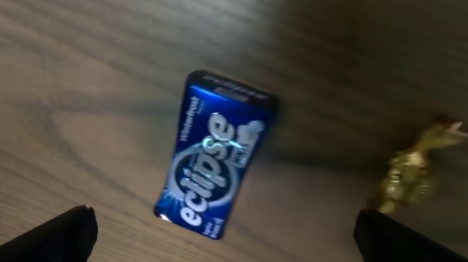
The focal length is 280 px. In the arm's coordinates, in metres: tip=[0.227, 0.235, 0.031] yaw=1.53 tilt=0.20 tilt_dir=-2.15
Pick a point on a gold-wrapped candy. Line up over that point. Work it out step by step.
Gold-wrapped candy: pixel (409, 183)
Where the gripper would land: (240, 171)
Error right in the picture: about 0.072 m
Error up in the picture: about -0.002 m
Picture right, in the arm's axes = (cos(yaw), sin(yaw)) = (cos(1.53), sin(1.53)) = (0.041, 0.999)
Picture up, in the arm's axes = (-sin(yaw), cos(yaw)) = (-0.999, 0.041)
Move = error right * picture right + error up * picture up = 0.072 * (0.041, 0.999) + (-0.002) * (-0.999, 0.041) = (0.005, 0.072) m
Goal = tip + move = (0.227, 0.235) + (0.005, 0.072) = (0.232, 0.307) m
Distance to move = sqrt(0.005^2 + 0.072^2) = 0.072 m
Lined up already (within 0.02 m)? 0.072 >= 0.02, so no
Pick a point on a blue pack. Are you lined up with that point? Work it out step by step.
Blue pack: pixel (227, 116)
Where the gripper would land: (240, 171)
Error right in the picture: about -0.006 m
Error up in the picture: about 0.026 m
Picture right, in the arm's axes = (cos(yaw), sin(yaw)) = (cos(1.53), sin(1.53)) = (0.041, 0.999)
Picture up, in the arm's axes = (-sin(yaw), cos(yaw)) = (-0.999, 0.041)
Move = error right * picture right + error up * picture up = -0.006 * (0.041, 0.999) + 0.026 * (-0.999, 0.041) = (-0.026, -0.005) m
Goal = tip + move = (0.227, 0.235) + (-0.026, -0.005) = (0.201, 0.230) m
Distance to move = sqrt((-0.026)^2 + (-0.005)^2) = 0.026 m
Lined up (within 0.02 m)? 0.026 >= 0.02, so no
